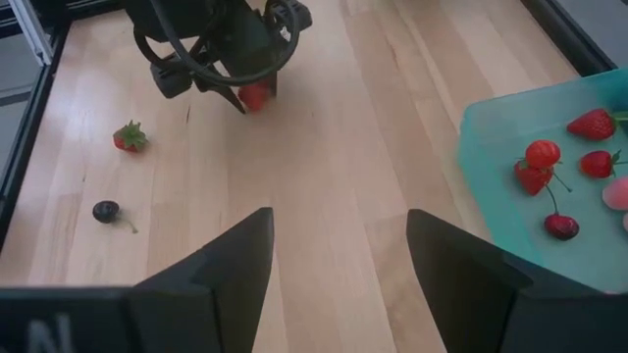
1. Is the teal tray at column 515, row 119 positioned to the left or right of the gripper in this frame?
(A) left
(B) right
(B)
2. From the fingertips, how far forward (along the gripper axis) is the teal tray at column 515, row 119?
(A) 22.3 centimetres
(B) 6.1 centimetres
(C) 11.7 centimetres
(A)
